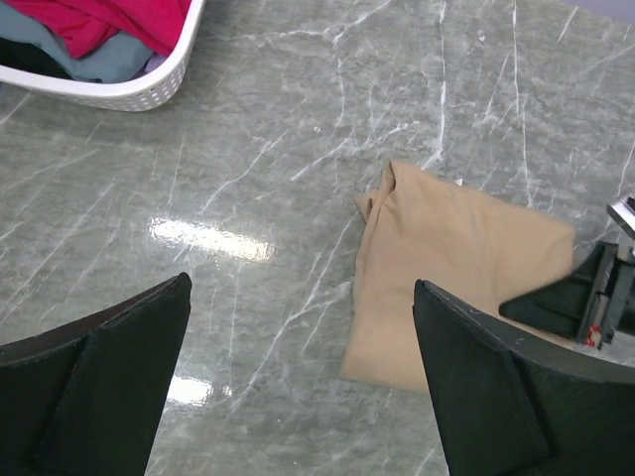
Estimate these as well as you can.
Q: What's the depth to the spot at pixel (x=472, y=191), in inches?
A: That's 17.5 inches.
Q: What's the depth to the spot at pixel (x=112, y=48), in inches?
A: That's 14.8 inches.
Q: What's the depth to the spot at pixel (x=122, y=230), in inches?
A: That's 15.5 inches.
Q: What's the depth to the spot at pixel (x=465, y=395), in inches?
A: That's 3.8 inches.
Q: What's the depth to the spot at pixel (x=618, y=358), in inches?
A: That's 17.8 inches.
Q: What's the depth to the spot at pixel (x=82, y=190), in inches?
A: That's 15.5 inches.
